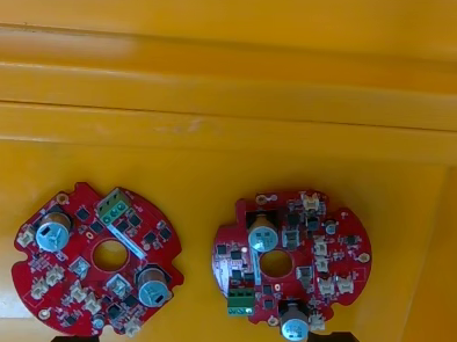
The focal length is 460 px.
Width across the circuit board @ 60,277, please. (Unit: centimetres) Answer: 9.1 centimetres
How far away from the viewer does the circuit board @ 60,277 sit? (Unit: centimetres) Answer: 25.0 centimetres
